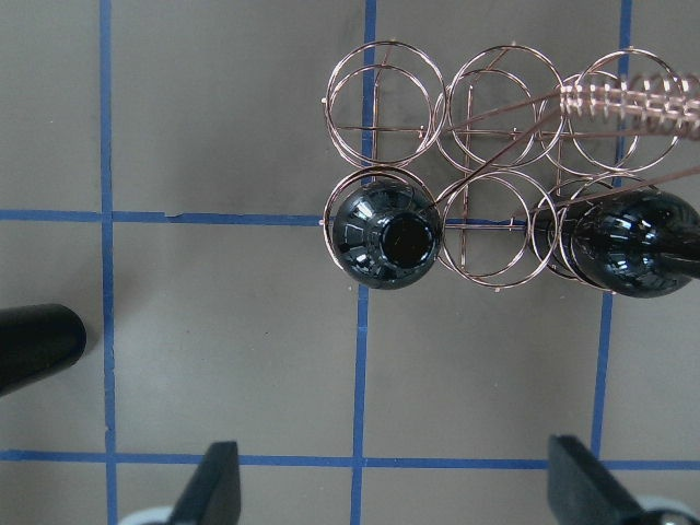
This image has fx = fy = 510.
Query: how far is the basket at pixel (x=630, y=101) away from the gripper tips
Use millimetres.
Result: 134
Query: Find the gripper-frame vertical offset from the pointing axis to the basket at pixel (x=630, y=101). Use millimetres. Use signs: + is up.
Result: 110
